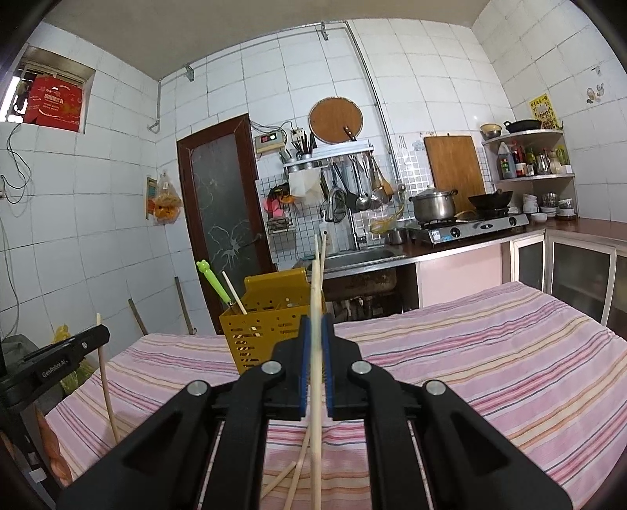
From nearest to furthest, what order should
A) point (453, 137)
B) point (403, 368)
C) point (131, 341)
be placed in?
point (403, 368), point (131, 341), point (453, 137)

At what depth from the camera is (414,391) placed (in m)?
0.068

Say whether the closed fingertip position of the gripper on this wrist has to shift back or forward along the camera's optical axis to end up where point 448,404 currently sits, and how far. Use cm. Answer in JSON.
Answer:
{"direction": "back", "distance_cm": 7.4}

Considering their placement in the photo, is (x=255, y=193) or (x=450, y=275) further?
(x=255, y=193)

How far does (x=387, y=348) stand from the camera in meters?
0.373

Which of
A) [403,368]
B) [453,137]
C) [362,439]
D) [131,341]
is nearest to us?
[362,439]

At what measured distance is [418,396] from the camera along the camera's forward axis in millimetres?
66

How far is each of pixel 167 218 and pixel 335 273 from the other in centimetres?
142.3

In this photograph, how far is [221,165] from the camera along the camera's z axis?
161.7cm

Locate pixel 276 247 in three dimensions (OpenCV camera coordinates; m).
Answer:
(-0.263, -0.070, 1.660)

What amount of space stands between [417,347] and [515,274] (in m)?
1.124

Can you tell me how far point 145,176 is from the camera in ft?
4.905

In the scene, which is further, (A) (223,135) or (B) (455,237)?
(A) (223,135)

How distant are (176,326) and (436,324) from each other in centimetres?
187.0

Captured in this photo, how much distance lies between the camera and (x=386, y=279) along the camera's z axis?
1135mm

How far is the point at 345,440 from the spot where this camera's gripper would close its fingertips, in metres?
0.185

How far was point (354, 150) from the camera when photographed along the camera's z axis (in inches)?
57.33

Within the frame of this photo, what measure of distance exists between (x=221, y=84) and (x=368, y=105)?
1.188 metres

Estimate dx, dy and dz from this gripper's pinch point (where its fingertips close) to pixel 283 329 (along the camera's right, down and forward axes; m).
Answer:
(-0.044, 0.063, 0.192)

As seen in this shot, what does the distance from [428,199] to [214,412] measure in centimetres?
130.8

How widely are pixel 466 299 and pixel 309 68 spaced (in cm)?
185.2

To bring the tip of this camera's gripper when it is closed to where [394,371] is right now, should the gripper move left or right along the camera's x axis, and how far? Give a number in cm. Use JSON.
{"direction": "right", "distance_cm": 11.6}

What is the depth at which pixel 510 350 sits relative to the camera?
0.250 meters

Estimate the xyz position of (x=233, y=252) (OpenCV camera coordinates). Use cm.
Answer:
(-60.0, -4.2, 172.0)

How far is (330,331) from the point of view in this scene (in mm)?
104

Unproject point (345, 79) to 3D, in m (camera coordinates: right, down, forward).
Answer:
(0.226, -1.318, 1.418)

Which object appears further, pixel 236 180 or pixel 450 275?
pixel 236 180
